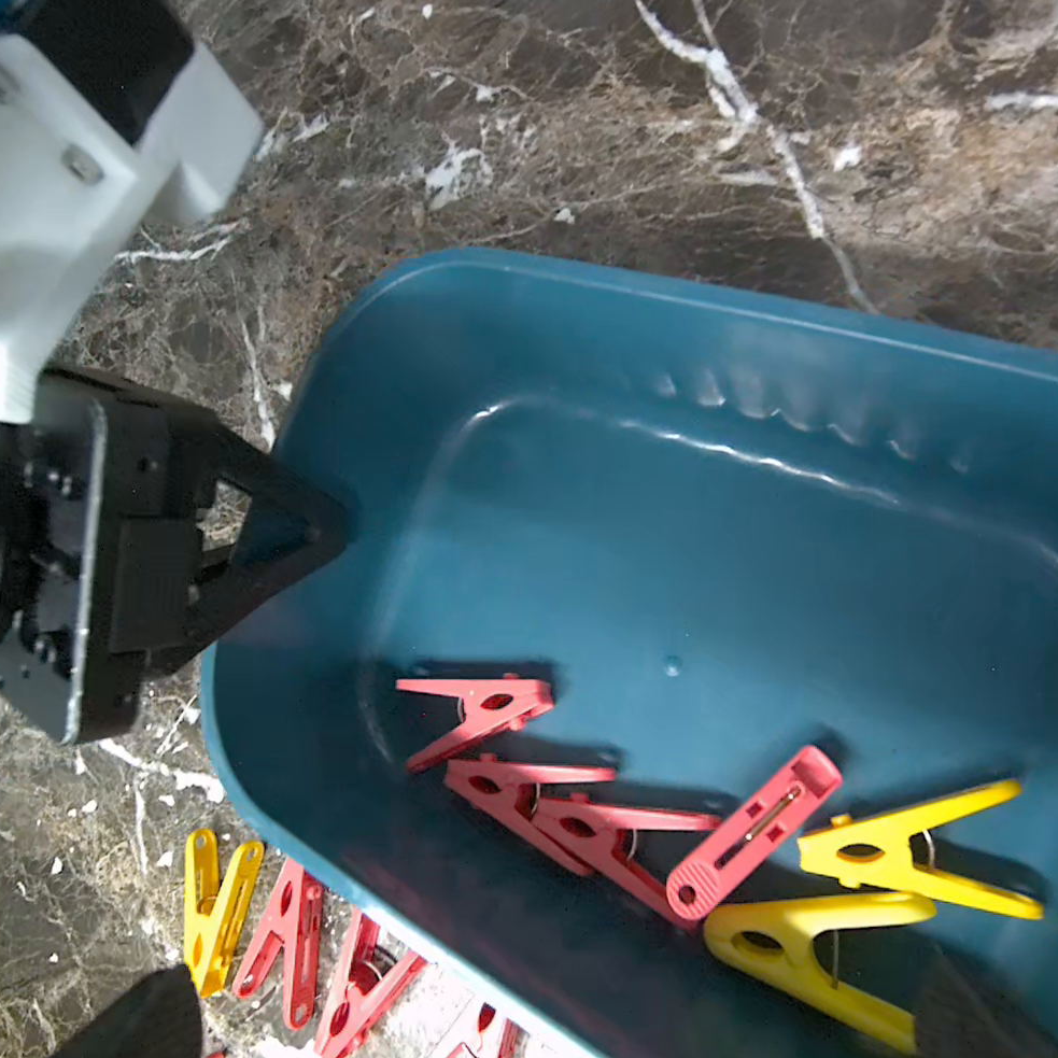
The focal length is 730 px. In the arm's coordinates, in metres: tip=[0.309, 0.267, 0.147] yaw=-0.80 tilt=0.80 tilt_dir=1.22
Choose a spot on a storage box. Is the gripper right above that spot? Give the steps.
Storage box: pixel (760, 505)
Spot straight below the gripper: (724, 888)
Gap right in the image ≈ 0.013 m
Gap up in the image ≈ 0.105 m
Image right, in the arm's axes = (cos(yaw), sin(yaw)) = (cos(-0.80), sin(-0.80)) = (0.697, -0.717)
Image up, in the arm's axes = (-sin(yaw), cos(yaw)) = (0.717, 0.697)
Move = gap right × image right + gap up × image up = 0.013 × (0.697, -0.717) + 0.105 × (0.717, 0.697) = (0.084, 0.064) m
New position = tip + move = (0.309, 0.267) + (0.084, 0.064) = (0.393, 0.331) m
Length of the move = √(0.084² + 0.064²) = 0.106 m
Lined up (within 0.02 m)? 0.106 ≥ 0.02, so no
